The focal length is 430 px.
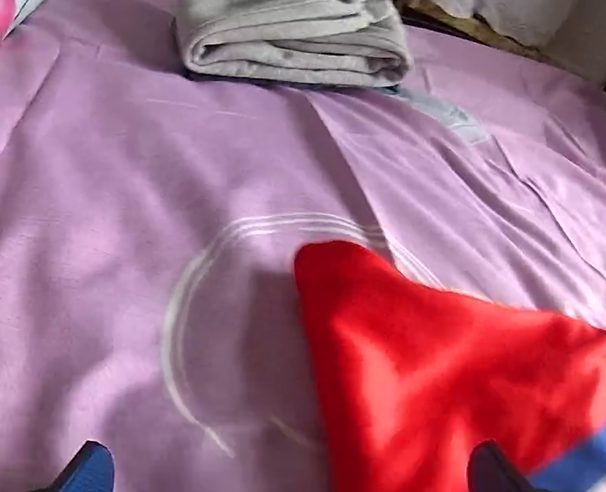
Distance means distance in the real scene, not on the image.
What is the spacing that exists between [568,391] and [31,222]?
0.841 feet

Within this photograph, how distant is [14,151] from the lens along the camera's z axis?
8.68 inches

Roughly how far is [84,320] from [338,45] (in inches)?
14.36

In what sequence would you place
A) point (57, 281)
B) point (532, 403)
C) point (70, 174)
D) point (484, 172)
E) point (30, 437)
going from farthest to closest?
1. point (484, 172)
2. point (70, 174)
3. point (57, 281)
4. point (532, 403)
5. point (30, 437)

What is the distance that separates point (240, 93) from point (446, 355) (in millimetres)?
300

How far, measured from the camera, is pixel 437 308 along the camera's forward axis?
163 mm

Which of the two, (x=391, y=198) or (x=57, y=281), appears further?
(x=391, y=198)

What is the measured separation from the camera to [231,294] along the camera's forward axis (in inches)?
7.30

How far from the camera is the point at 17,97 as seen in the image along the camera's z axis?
26.6 cm

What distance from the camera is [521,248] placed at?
0.304m

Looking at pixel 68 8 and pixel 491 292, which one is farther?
pixel 68 8

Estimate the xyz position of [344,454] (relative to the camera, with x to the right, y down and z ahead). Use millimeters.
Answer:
(13, 65, 123)

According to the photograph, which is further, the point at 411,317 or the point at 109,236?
the point at 109,236

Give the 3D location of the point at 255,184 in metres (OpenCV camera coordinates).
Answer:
(-0.028, -0.037, 0.254)

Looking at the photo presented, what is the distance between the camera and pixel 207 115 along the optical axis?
314mm

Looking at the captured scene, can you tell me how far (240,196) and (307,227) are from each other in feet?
0.137

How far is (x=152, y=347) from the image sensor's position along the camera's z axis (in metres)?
0.155

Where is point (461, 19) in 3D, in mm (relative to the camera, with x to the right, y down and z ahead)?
(296, -443, 698)

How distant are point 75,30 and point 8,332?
1.324 feet

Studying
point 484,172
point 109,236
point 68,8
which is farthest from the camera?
point 68,8

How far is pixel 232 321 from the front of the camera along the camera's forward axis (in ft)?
0.573

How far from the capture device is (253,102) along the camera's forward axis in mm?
358

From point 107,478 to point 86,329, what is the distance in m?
0.072
